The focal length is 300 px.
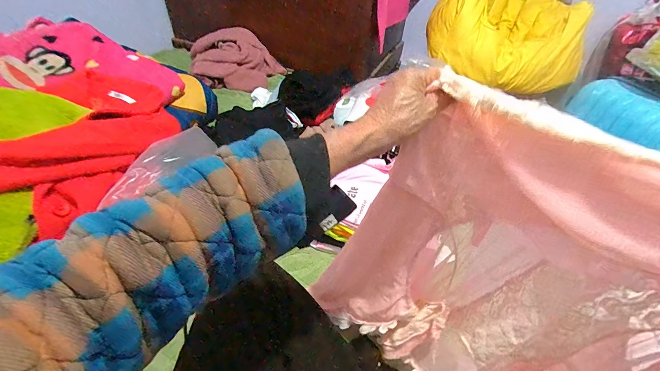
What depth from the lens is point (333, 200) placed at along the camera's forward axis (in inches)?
29.61

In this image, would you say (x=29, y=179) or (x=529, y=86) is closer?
(x=29, y=179)

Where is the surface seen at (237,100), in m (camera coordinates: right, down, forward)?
(-0.333, -0.307, 1.096)

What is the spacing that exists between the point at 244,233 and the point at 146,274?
0.066 metres

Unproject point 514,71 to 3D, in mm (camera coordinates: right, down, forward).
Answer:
(663, -412, 1091)

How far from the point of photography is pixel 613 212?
28.0 cm

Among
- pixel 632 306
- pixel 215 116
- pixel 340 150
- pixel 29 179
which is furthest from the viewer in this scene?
pixel 215 116

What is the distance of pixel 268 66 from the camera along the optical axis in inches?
51.73

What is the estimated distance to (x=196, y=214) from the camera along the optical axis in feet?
0.668

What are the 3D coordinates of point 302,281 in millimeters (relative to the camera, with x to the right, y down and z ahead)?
(-59, 208, 657)

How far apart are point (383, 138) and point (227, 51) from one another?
3.843 ft

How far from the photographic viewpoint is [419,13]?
5.487ft

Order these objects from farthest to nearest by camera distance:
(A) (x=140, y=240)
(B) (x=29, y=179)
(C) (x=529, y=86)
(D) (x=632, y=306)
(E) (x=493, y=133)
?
(C) (x=529, y=86) → (B) (x=29, y=179) → (D) (x=632, y=306) → (E) (x=493, y=133) → (A) (x=140, y=240)

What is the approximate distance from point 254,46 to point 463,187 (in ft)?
3.873

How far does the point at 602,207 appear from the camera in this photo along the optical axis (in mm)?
282

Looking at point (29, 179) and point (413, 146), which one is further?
point (29, 179)

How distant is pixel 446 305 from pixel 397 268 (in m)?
0.085

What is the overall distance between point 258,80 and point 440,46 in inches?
29.90

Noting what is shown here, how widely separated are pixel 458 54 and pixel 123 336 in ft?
3.976

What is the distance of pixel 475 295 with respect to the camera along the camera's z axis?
439mm

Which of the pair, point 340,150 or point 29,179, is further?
point 29,179

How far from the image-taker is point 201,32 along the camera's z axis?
4.366 feet

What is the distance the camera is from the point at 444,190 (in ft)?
1.129
